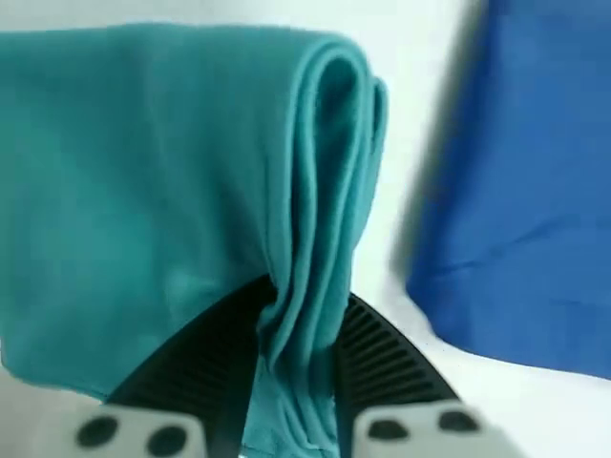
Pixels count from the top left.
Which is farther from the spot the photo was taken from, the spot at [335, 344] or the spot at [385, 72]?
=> spot at [385, 72]
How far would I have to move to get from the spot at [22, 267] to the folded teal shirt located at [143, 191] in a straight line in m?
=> 0.054
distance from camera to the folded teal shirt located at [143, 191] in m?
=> 0.151
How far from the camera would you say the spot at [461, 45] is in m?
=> 0.167
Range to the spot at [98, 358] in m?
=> 0.163
